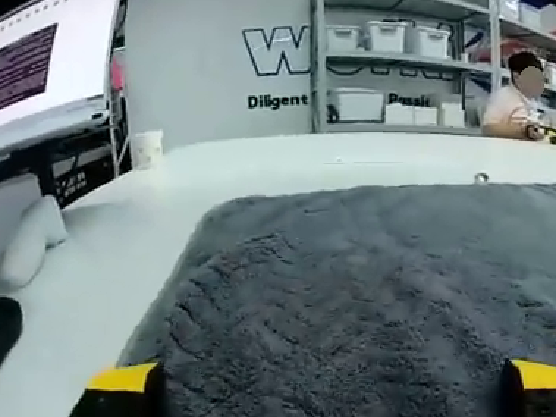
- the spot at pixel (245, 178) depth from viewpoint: 19 in
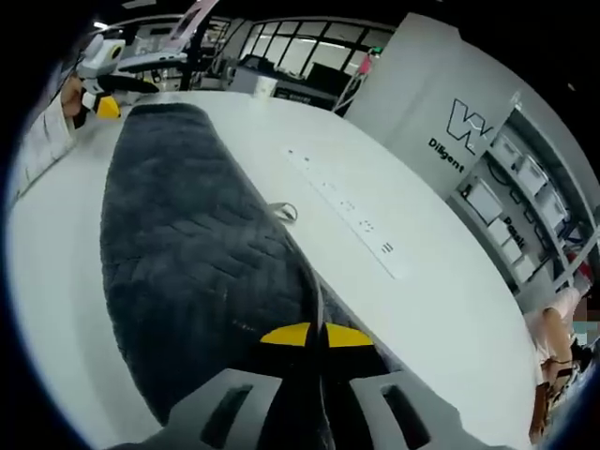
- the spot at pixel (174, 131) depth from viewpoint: 9 in
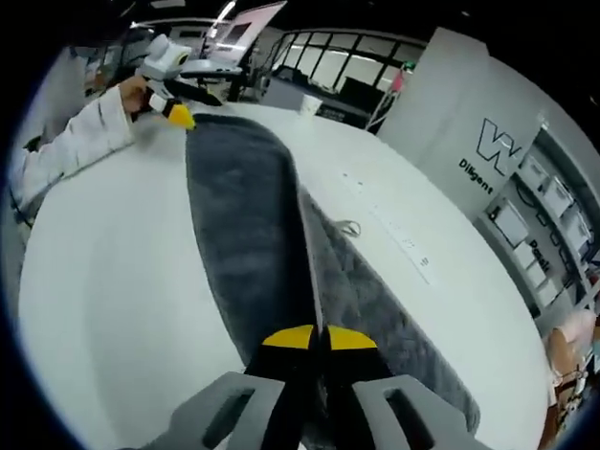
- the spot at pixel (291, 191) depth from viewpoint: 11 in
